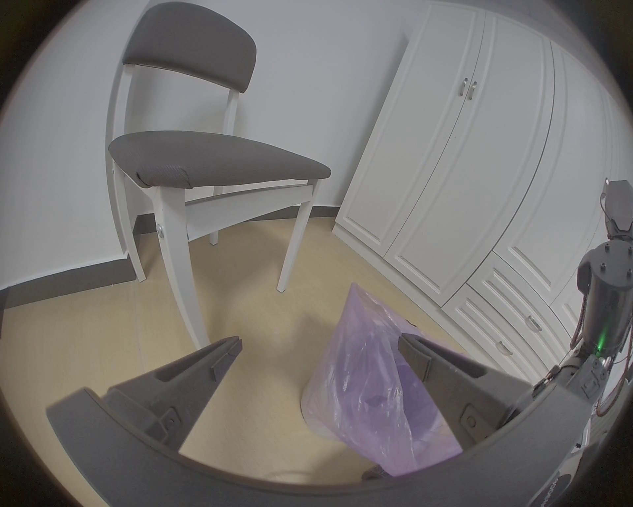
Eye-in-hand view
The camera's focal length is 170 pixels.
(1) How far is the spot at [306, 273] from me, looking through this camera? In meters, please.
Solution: ~0.73 m
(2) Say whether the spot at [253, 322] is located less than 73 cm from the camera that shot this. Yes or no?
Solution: Yes
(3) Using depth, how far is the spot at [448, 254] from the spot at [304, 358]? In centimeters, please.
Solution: ~73 cm
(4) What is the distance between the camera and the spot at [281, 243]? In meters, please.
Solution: ~0.85 m
